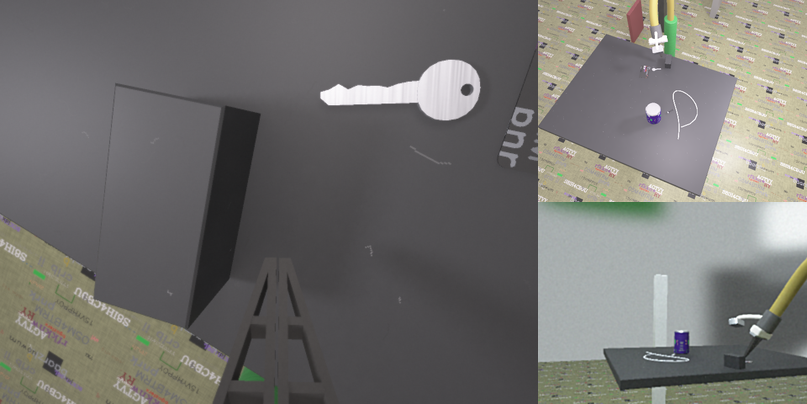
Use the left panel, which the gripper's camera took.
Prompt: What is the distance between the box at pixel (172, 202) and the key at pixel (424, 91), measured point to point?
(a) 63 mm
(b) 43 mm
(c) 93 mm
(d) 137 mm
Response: (c) 93 mm

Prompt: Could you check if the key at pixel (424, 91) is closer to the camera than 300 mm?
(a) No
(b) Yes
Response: (b) Yes

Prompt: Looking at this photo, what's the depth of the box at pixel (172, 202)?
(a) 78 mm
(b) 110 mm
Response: (b) 110 mm

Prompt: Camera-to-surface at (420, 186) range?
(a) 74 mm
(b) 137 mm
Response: (b) 137 mm

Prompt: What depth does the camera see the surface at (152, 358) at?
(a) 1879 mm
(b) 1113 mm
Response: (b) 1113 mm

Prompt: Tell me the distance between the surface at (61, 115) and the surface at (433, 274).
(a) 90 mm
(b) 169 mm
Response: (b) 169 mm

